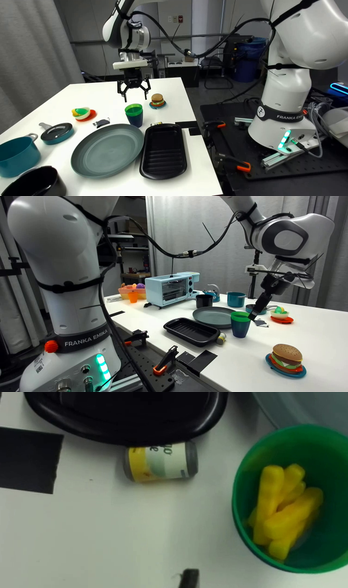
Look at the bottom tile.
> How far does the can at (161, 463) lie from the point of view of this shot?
around 25.0 centimetres
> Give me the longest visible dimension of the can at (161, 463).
around 5.4 centimetres
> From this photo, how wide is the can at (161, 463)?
around 2.6 centimetres
